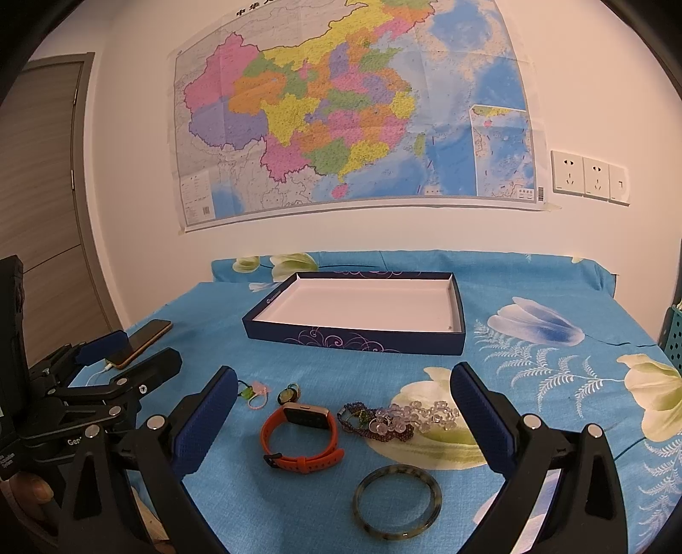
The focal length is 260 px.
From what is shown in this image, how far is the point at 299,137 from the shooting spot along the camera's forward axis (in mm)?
481

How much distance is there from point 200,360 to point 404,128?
52.9 cm

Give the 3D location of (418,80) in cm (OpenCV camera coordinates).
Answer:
(14.7, -41.4, 36.2)

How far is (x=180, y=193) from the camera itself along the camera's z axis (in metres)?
0.63

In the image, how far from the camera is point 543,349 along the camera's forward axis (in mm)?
247

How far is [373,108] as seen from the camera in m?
0.41

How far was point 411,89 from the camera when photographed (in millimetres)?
375

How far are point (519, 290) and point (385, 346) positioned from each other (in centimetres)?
28.7

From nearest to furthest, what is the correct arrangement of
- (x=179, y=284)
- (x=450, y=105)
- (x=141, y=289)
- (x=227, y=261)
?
(x=450, y=105)
(x=227, y=261)
(x=179, y=284)
(x=141, y=289)

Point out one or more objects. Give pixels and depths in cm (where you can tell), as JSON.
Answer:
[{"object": "orange smartwatch", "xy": [300, 439], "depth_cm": 20.2}, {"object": "pink charm", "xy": [260, 388], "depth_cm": 25.9}, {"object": "mottled green bangle", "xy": [397, 501]}, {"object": "door", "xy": [39, 204]}, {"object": "phone", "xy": [143, 340], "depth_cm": 36.2}, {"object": "shallow dark-blue box", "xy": [354, 340], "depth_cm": 30.8}]

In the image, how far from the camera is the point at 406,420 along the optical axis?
206 millimetres

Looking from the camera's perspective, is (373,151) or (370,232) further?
(370,232)

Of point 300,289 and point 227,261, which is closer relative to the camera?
point 300,289

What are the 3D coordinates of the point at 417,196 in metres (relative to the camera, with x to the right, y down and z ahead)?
(0.147, -0.193, 0.471)

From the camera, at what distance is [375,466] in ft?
0.56

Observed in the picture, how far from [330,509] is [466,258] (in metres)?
0.48

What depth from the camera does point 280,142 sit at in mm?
496

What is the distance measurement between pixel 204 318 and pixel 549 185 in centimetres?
72.5
